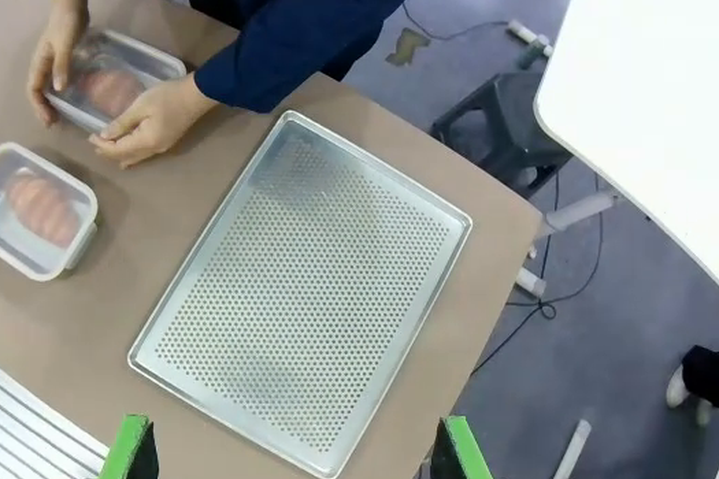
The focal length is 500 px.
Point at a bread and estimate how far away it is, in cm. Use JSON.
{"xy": [40, 204], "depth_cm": 58.3}
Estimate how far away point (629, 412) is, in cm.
157.2
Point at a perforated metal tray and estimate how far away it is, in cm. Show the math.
Pixel: (284, 326)
Endpoints: (227, 424), (383, 163)
Size in the image = √((383 - 227)² + (424 - 163)²) = 304 px
True size ≈ 40.7 cm
Distance = focal length · true size / size in the image = 500 · 40.7 / 304 = 66.9 cm
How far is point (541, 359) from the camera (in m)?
1.571
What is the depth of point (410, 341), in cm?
63.4
